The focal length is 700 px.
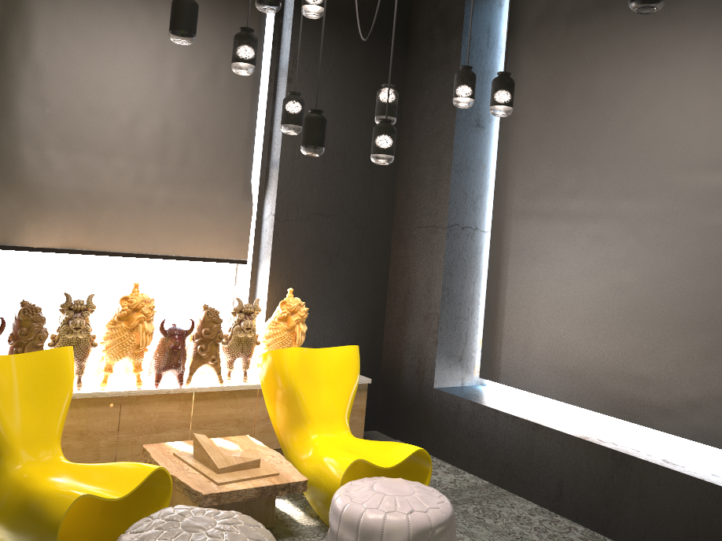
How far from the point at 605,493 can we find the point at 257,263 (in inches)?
114

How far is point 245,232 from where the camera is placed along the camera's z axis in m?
5.31

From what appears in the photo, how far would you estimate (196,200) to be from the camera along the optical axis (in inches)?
200

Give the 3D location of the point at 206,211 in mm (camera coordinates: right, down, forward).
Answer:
(-1139, -439, 5118)

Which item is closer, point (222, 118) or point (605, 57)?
point (605, 57)

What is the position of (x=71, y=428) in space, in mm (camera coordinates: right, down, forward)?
(-1687, 917, 4147)

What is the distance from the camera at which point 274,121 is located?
5.29m

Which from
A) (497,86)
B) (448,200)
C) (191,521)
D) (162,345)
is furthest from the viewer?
(448,200)

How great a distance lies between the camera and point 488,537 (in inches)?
153

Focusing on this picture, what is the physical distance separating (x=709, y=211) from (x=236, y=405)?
3193mm

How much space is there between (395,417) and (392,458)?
179cm

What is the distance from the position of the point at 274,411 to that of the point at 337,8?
10.3 ft

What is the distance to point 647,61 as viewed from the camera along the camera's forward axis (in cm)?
436

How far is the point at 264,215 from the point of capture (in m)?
5.33

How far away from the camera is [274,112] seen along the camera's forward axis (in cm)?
529

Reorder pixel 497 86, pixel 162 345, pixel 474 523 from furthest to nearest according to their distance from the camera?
pixel 162 345, pixel 474 523, pixel 497 86

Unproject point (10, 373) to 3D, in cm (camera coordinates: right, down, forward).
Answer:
(-163, 48, 331)

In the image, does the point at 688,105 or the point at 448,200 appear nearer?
the point at 688,105

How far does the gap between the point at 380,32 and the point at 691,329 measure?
10.7 feet

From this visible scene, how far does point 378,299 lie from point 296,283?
795 millimetres

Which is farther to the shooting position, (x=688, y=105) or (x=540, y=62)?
(x=540, y=62)

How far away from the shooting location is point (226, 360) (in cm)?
473

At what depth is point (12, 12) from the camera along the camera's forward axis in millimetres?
4282
